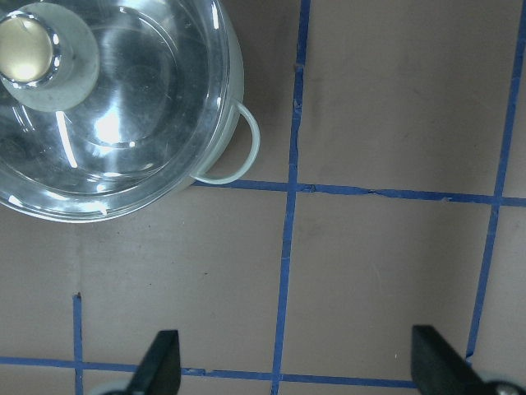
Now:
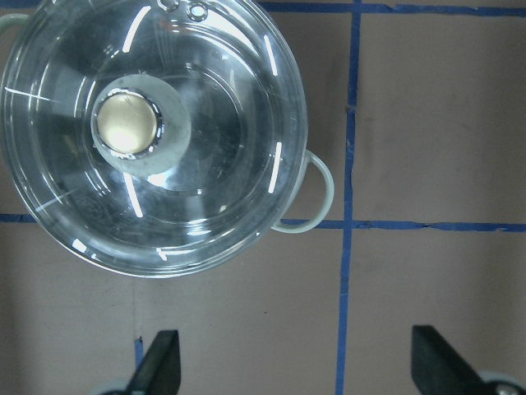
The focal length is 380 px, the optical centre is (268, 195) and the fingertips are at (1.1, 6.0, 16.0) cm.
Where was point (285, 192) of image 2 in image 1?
[207, 140]
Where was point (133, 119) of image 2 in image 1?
[28, 45]
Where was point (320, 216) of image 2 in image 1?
[246, 168]
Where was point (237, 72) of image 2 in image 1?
[171, 16]
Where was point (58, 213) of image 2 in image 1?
out of view
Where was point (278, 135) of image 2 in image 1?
[203, 80]
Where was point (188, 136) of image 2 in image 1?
[96, 70]
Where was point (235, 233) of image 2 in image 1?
[156, 180]
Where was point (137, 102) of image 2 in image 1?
[33, 28]
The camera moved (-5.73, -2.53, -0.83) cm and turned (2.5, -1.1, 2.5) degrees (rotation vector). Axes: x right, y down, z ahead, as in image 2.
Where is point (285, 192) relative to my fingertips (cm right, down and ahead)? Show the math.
Match in image 1: (207, 140)
Lens distortion: small
With the camera's turn undone = (207, 140) rotated by (-2.5, 1.1, -2.5) degrees = (213, 159)
Disparity in x = 213 - 285 = -72 px
Pixels from centre = 213 - 268 = -55 px
Depth = (focal length × move right - pixels from centre × move ahead) / disparity = (380 × (-5.73) - (-55) × (-0.83)) / (-72) = (-2177.4 - 45.65) / (-72) = -2223.05 / (-72) = 30.9 cm
Right of the camera = (x - centre x) × depth / focal length = (285 - 268) × 30.9 / 380 = 1.4 cm
Down from the camera = (y - centre y) × depth / focal length = (192 - 195) × 30.9 / 380 = -0.2 cm
Offset = (right, down, depth) - fingertips = (1.4, -0.2, 30.9) - (1.1, 6.0, 16.0) = (0.3, -6.2, 14.9) cm
Between the fingers? no
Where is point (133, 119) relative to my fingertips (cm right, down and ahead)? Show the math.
Match in image 1: (28, 45)
Lens distortion: small
With the camera's turn undone = (28, 45) rotated by (-2.5, 1.1, -2.5) degrees = (36, 76)
Disparity in x = 36 - 133 = -97 px
Pixels from centre = 36 - 268 = -232 px
Depth = (focal length × move right - pixels from centre × move ahead) / disparity = (380 × (-5.73) - (-232) × (-0.83)) / (-97) = (-2177.4 - 192.56) / (-97) = -2369.96 / (-97) = 24.4 cm
Right of the camera = (x - centre x) × depth / focal length = (133 - 268) × 24.4 / 380 = -8.7 cm
Down from the camera = (y - centre y) × depth / focal length = (119 - 195) × 24.4 / 380 = -4.9 cm
Offset = (right, down, depth) - fingertips = (-8.7, -4.9, 24.4) - (1.1, 6.0, 16.0) = (-9.8, -10.9, 8.4) cm
Between the fingers? no
